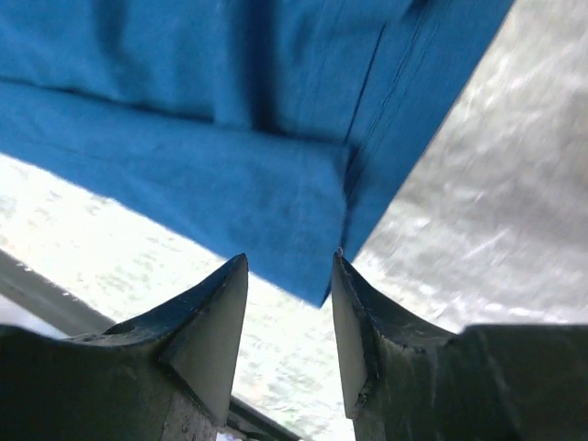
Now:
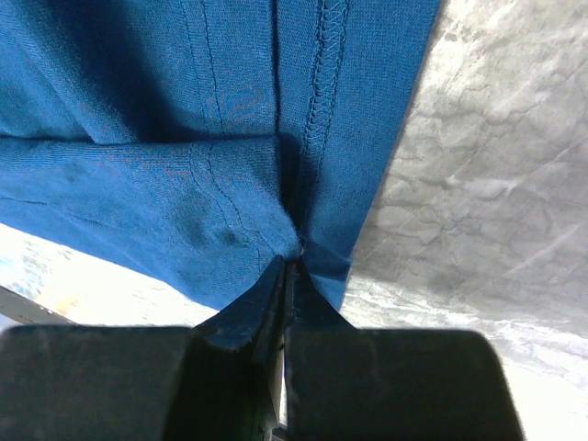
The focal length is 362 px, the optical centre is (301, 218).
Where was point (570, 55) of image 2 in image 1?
[521, 127]
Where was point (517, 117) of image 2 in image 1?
[490, 154]
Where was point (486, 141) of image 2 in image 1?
[471, 166]
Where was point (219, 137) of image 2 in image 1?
[301, 132]
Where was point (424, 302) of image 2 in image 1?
[406, 275]
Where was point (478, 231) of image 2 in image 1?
[454, 223]
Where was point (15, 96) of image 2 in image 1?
[142, 71]
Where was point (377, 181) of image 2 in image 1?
[400, 180]
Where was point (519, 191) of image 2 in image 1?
[483, 199]
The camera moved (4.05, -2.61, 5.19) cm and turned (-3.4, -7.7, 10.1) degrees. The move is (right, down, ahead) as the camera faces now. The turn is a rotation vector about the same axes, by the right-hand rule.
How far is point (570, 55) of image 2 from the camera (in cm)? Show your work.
Match in image 1: (521, 127)
Lens distortion: small
Corrected for the turn = (521, 127) rotated by (3.4, 7.7, -10.1) degrees = (575, 47)
Parallax in y = 47 - 55 = -8 px, too small to triangulate
Depth by eye: about 7.0 cm
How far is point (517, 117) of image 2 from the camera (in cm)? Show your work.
Match in image 1: (490, 154)
Lens distortion: small
Corrected for the turn = (490, 154) rotated by (3.4, 7.7, -10.1) degrees = (542, 85)
Parallax in y = 85 - 117 = -32 px
Pixels from centre = 85 - 218 = -133 px
Depth = (focal length * move down - pixels from centre * move ahead) / parallax = (362 * (-2.61) - (-133) * 5.19) / (-32) = (-944.82 - (-690.27)) / (-32) = -254.55 / (-32) = 8.0 cm
